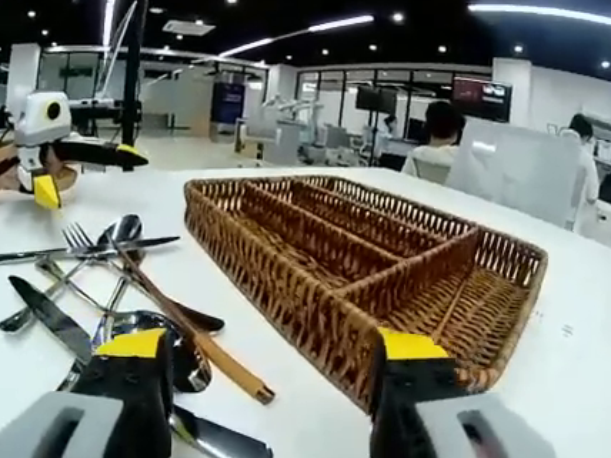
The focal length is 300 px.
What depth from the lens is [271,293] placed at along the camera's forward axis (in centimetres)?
20.0

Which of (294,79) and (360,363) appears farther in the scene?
(294,79)

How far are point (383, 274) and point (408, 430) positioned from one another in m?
0.134

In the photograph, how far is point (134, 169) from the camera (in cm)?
56.0

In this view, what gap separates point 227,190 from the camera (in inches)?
14.79

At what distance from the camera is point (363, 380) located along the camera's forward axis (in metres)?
0.142

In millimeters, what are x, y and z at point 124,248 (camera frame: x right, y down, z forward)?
(-166, 22, 243)

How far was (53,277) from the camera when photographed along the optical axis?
7.26 inches

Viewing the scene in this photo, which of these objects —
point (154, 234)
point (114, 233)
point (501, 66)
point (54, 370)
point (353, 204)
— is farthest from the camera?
point (501, 66)

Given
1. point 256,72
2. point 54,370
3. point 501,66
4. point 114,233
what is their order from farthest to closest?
point 256,72
point 501,66
point 114,233
point 54,370

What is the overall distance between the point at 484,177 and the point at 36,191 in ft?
3.441

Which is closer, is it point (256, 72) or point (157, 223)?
point (157, 223)

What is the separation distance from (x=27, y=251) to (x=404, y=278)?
0.342m

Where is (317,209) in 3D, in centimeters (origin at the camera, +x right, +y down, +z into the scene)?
(1.6, -2.7, 40.4)

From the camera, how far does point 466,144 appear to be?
896 mm

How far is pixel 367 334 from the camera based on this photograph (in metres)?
0.137

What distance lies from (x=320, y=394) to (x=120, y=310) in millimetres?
146

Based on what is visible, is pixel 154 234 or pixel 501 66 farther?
pixel 501 66

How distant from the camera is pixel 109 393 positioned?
2.37 inches

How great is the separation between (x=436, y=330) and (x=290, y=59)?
19.274ft

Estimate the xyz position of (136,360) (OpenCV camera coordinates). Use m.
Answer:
(-0.052, 0.044, 0.079)

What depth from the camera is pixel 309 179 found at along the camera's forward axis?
17.93 inches

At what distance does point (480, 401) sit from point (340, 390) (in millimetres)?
107
